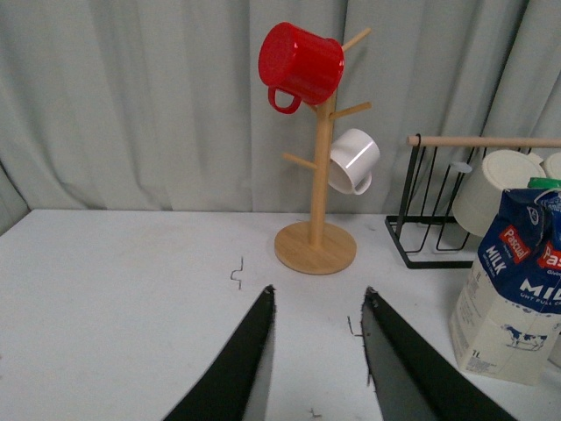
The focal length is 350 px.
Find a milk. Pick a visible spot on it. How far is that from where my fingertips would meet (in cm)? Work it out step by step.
Where the fingertips would meet: at (311, 289), depth ≈ 10.2 cm
Milk: at (514, 293), depth ≈ 29.4 cm
Forward = object depth - fingertip depth = 29.4 - 10.2 = 19.2 cm
Right of the fingertips ≈ 19.0 cm
Down from the fingertips ≈ 4.4 cm
Straight-line distance = √(forward² + right² + down²) = √(19.2² + 19.0² + 4.4²) = 27.4 cm
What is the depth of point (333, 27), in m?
0.451
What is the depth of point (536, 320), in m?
0.295
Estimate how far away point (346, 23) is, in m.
0.441
